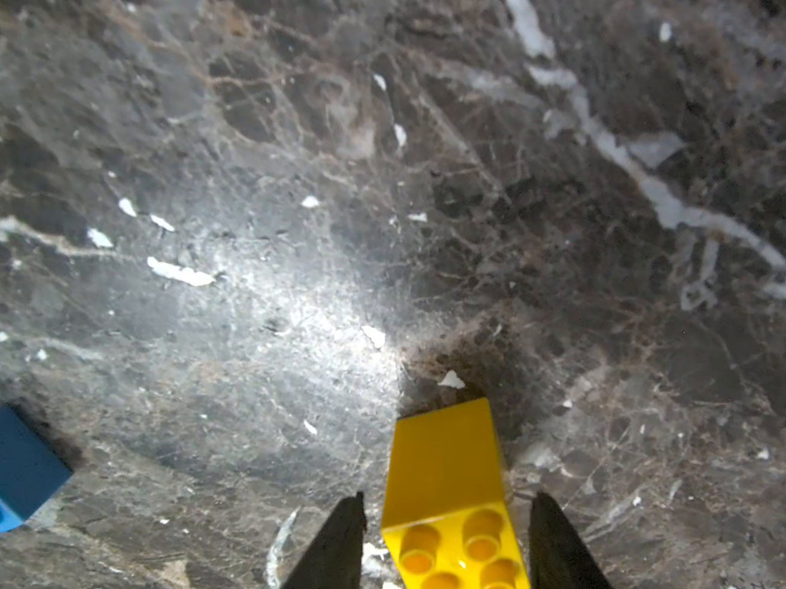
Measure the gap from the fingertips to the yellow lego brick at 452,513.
0.4cm away.
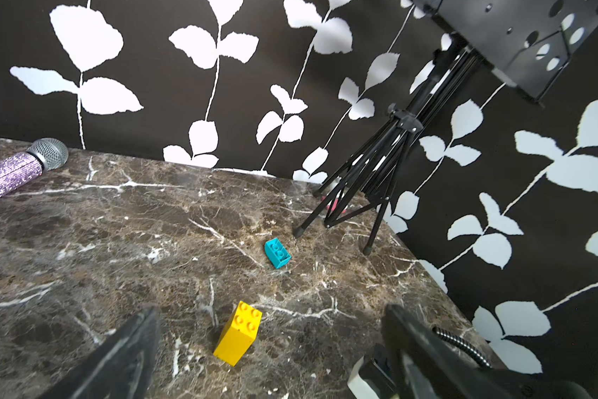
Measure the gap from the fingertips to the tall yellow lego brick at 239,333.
21.2cm away.
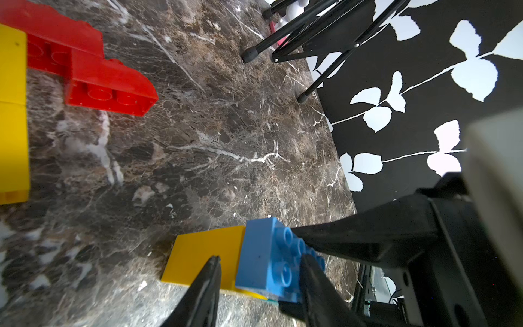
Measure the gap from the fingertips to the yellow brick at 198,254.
4.8cm away.
